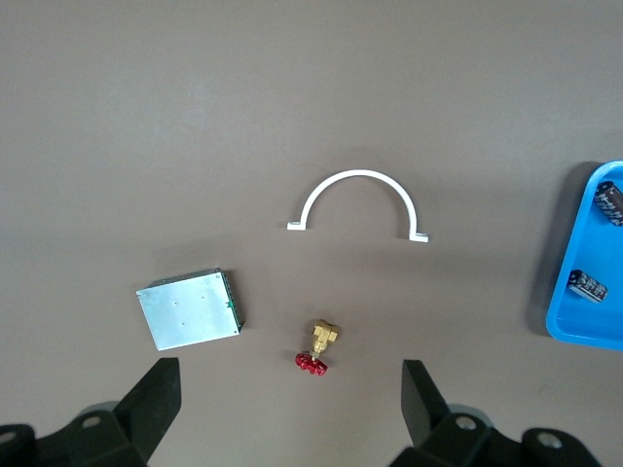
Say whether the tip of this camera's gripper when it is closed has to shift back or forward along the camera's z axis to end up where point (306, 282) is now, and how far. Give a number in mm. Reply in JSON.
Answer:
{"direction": "forward", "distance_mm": 405}

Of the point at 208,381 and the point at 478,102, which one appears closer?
the point at 478,102

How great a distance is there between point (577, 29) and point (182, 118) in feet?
1.763

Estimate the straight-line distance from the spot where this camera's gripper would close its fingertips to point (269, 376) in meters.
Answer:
0.473

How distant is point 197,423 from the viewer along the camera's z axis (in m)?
0.628

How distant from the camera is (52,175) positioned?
0.546 m

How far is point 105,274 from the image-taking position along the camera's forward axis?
577mm

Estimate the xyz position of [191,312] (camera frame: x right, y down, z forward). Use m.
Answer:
(-0.178, 0.109, 0.544)

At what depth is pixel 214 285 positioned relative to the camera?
535 millimetres

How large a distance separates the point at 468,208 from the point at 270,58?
0.346m

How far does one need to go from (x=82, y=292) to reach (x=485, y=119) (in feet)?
2.129

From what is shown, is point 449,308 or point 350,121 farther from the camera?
point 449,308

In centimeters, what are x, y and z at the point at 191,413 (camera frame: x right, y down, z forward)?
(-20.5, 29.2, 62.4)

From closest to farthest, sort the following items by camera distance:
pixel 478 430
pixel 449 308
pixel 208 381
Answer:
pixel 478 430, pixel 449 308, pixel 208 381

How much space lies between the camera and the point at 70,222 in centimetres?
56.0

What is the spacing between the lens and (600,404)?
59.9 cm

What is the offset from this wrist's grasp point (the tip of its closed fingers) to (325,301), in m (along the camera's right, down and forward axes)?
(0.027, 0.034, 0.411)

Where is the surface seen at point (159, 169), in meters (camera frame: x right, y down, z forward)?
(-0.223, -0.098, 0.540)

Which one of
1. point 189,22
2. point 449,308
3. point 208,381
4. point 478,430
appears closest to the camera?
point 478,430

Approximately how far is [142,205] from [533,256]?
0.580 meters

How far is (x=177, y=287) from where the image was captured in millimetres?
537

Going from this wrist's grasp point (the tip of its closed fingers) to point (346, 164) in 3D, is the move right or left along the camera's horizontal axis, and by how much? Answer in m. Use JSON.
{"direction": "right", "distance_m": 0.055}

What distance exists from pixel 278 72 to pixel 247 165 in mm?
133

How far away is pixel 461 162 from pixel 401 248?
0.147 meters

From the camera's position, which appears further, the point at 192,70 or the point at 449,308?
the point at 449,308

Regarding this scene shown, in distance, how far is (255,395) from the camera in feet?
2.013

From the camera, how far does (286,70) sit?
50.7 cm
